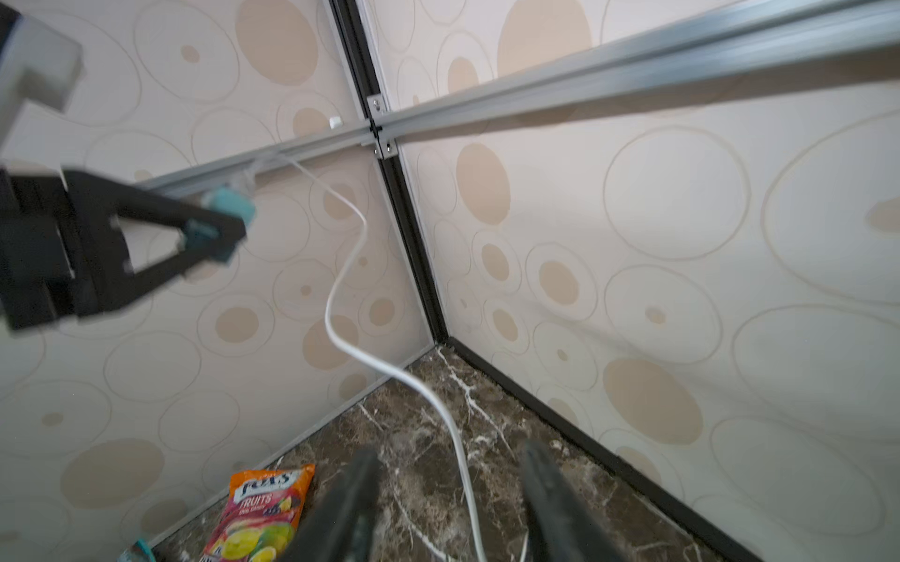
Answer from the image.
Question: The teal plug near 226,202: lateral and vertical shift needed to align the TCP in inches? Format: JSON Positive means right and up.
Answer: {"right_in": -5.7, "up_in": 1.4}

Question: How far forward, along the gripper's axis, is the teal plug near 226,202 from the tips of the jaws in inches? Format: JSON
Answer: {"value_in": 5.8}

